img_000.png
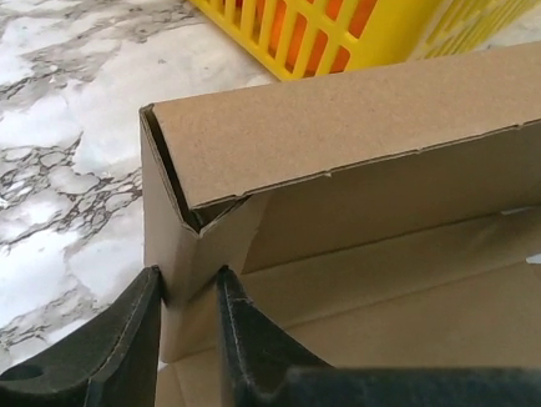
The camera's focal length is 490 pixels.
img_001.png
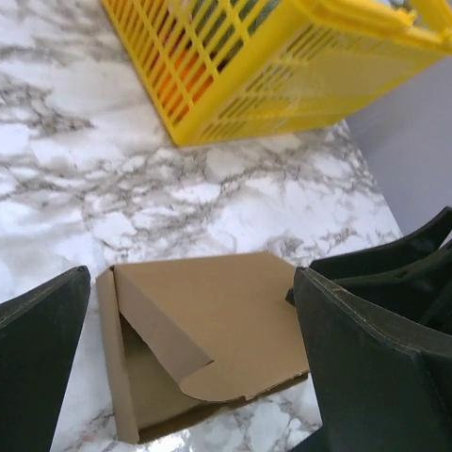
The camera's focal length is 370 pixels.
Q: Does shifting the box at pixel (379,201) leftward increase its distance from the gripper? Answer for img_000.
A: nope
